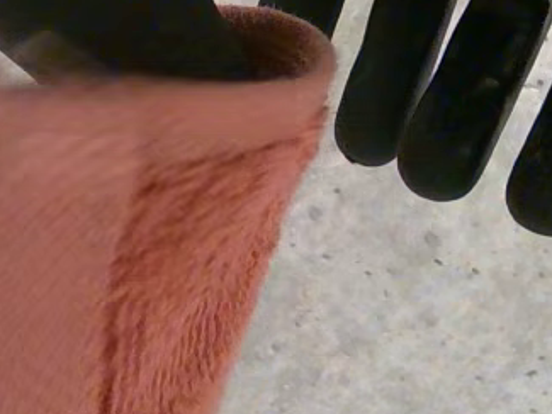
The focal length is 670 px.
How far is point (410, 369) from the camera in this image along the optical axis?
55.6cm

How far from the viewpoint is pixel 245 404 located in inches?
22.75

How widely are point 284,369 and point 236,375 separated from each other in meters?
0.042

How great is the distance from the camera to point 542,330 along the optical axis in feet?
1.773

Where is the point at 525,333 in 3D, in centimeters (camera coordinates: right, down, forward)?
(21.0, 10.6, 54.3)

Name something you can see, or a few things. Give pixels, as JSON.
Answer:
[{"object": "orange towel", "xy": [97, 375]}]

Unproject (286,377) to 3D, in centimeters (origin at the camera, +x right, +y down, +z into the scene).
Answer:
(1.0, 14.7, 57.5)

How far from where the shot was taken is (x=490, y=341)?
54.7cm

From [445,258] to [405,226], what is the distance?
4.5 centimetres

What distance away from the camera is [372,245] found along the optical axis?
582 millimetres

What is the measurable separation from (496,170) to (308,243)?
0.178 meters

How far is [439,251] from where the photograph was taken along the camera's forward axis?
0.570 metres

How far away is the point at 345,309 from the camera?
576 mm

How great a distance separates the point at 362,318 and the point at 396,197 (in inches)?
4.32

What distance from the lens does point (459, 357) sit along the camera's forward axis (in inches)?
21.64
